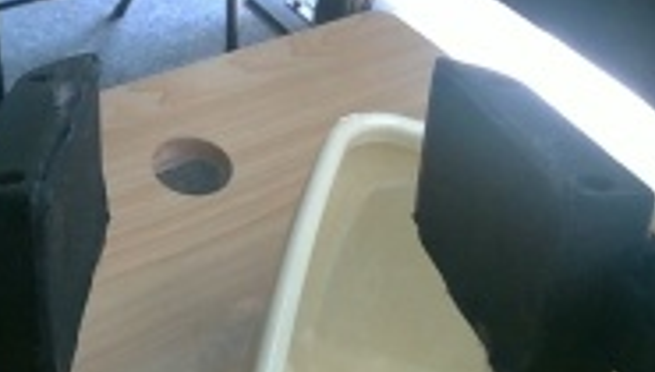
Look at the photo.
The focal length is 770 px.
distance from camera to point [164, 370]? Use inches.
14.6in
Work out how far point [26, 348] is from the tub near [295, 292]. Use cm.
16.3cm
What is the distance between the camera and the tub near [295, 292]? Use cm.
23.8cm
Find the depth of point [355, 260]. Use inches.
11.2in
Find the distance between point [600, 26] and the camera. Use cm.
139.6cm
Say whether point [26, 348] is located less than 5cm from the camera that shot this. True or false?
false
